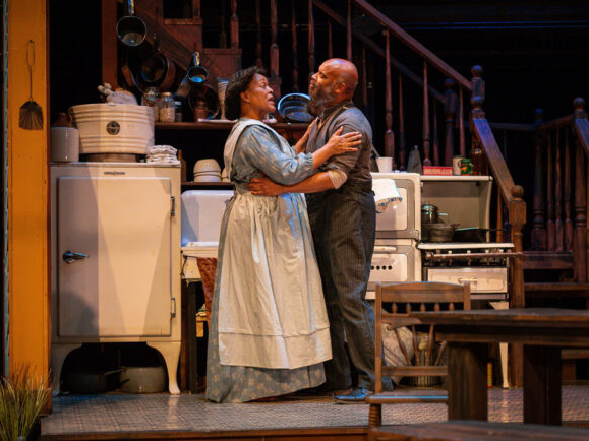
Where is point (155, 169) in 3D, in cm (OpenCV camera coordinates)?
(-84, -31, 996)

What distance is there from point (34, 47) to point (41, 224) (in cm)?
90

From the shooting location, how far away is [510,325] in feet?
15.6

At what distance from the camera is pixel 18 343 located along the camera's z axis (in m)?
8.29

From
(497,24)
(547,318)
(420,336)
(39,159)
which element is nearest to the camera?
(547,318)

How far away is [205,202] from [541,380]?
18.9 ft

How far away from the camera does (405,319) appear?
277 inches

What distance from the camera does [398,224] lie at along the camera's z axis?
10.6m

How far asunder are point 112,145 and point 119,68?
3.96 ft

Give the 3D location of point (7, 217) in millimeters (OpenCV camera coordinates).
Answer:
(-1444, -13, 8323)

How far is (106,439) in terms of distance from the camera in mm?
7282

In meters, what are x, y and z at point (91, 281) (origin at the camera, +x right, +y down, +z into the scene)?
(-1.20, 0.36, 9.75)

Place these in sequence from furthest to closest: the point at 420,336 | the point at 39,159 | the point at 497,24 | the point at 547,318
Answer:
the point at 497,24, the point at 420,336, the point at 39,159, the point at 547,318

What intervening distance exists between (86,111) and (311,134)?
1537 millimetres

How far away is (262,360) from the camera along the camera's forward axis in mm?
8656

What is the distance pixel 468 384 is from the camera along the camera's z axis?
5.09m

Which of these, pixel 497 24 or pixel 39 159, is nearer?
pixel 39 159

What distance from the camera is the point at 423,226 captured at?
11.0 m

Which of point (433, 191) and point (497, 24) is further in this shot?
point (497, 24)

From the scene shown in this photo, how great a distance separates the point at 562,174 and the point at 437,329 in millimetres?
9441

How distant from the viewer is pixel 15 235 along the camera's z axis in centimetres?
832

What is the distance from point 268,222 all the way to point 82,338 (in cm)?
157
